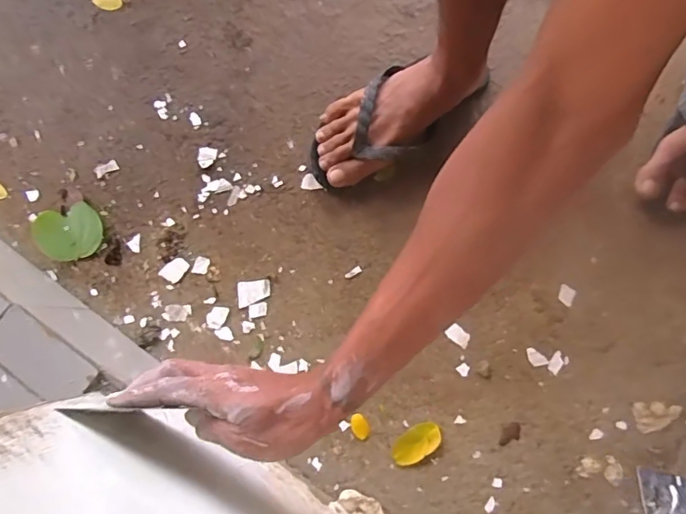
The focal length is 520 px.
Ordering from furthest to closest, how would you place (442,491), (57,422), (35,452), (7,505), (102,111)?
(102,111) → (442,491) → (57,422) → (35,452) → (7,505)

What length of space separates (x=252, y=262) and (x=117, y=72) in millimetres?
292

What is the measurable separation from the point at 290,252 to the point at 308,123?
0.160 meters

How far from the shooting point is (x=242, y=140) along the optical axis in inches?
24.38

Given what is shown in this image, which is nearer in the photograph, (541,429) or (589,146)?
(589,146)

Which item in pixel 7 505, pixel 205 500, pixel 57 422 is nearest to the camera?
pixel 7 505

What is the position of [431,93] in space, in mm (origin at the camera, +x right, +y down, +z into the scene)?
(92, -171, 544)

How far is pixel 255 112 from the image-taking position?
62.5 centimetres

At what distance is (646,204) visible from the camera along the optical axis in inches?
24.38

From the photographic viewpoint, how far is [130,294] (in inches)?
23.12

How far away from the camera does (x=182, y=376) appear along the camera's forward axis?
37.4 cm

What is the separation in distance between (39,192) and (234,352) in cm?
29.8

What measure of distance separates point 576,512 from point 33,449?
0.513 meters

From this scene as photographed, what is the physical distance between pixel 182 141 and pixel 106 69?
5.34 inches

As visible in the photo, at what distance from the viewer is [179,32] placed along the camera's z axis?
0.645 meters

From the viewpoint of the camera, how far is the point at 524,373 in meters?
0.573

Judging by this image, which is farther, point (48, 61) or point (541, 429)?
point (48, 61)

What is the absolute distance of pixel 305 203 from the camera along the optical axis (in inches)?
23.89

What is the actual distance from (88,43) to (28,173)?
0.177m

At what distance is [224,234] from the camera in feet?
1.953

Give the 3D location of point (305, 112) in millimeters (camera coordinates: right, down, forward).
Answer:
(-45, -173, 626)

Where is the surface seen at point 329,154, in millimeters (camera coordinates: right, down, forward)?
(-16, -116, 591)

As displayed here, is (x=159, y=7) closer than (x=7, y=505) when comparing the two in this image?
No
